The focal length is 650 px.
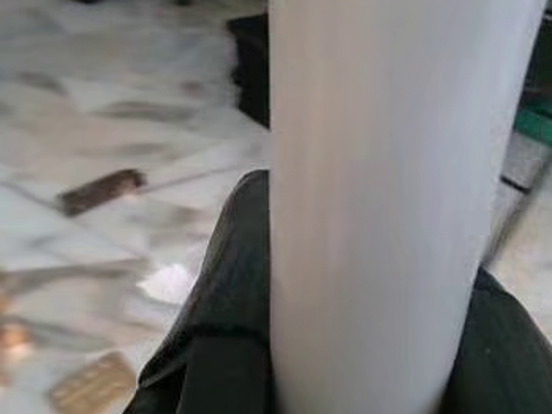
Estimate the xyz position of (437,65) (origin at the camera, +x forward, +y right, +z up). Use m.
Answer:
(0.075, 0.019, 0.017)

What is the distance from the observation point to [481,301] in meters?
0.072

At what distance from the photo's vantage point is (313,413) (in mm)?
66

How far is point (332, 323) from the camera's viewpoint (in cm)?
6.2

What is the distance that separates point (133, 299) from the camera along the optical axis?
1238 mm

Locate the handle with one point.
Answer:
(359, 173)

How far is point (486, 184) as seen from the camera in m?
0.064

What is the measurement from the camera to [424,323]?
6.1 centimetres

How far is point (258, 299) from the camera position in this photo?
0.071m

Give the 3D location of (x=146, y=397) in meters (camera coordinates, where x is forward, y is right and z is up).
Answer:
(0.065, -0.013, -0.020)

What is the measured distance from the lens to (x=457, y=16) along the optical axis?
0.074 metres

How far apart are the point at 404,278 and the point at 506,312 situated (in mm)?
18
